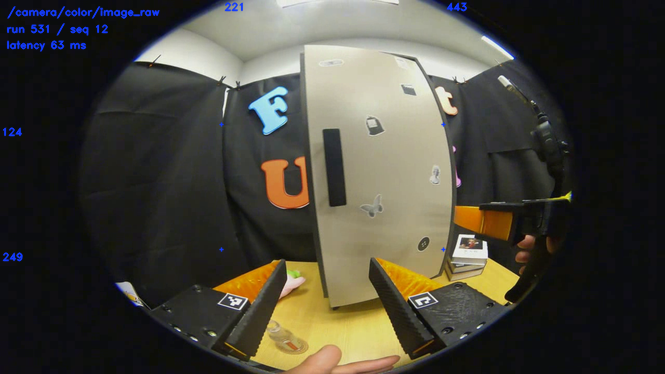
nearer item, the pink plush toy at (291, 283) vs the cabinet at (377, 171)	cabinet
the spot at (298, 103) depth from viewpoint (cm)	81
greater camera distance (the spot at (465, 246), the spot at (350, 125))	spot at (465, 246)
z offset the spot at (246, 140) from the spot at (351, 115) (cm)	57
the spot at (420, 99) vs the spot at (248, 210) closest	spot at (420, 99)
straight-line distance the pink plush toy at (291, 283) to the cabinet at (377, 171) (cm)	52
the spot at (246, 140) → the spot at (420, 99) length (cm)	90
